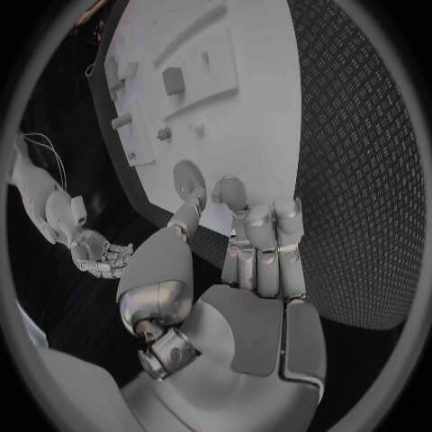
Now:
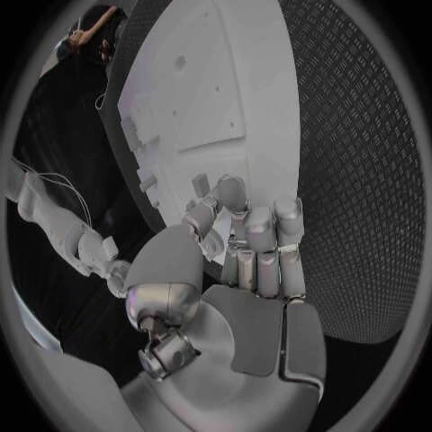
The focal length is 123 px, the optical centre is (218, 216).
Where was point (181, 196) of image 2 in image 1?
[155, 129]
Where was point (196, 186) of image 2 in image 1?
[166, 79]
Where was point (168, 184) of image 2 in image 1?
[143, 121]
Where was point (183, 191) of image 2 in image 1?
[157, 120]
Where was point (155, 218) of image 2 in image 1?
[135, 189]
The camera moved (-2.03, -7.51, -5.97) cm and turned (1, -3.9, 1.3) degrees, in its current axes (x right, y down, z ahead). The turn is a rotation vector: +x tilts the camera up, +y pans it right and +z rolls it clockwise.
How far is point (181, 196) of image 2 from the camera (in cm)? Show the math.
In image 1: (155, 129)
Lens distortion: too large to triangulate
Estimated depth ≈ 23.2 cm
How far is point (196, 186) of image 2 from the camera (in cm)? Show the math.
In image 1: (166, 79)
Lens distortion: too large to triangulate
Estimated depth ≈ 15.0 cm
